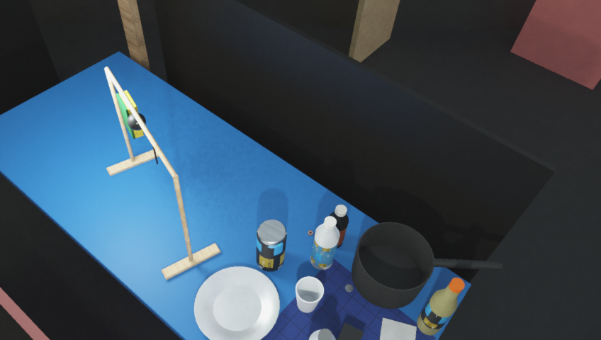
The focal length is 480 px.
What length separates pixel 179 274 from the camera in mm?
1282

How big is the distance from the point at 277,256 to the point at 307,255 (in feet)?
0.426

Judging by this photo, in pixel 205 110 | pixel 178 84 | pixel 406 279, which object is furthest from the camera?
pixel 178 84

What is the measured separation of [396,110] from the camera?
55.53 inches

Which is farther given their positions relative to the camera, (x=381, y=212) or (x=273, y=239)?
(x=381, y=212)

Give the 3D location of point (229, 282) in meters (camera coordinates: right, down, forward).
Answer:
(-0.186, 0.298, 1.270)

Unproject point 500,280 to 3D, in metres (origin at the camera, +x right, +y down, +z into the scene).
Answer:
(0.895, 0.496, 2.151)

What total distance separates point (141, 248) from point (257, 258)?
0.324 meters

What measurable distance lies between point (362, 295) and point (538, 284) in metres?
1.273

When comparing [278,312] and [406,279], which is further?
[406,279]

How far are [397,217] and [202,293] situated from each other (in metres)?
0.773

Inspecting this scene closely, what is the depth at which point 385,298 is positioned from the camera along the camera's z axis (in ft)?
4.011

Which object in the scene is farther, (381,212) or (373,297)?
(381,212)

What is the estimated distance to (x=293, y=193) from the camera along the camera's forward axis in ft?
4.865

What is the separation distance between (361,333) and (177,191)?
554 mm

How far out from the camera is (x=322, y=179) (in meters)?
1.860

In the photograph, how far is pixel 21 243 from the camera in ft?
6.816

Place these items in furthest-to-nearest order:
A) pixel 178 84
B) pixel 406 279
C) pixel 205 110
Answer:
pixel 178 84
pixel 205 110
pixel 406 279

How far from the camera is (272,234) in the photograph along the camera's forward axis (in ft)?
3.961

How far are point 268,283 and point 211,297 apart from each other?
0.496ft

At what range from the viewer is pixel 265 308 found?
1.233 meters

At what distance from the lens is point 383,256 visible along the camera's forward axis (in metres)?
1.361

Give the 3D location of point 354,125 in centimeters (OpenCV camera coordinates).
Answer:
(17.6, -14.4, 156.5)
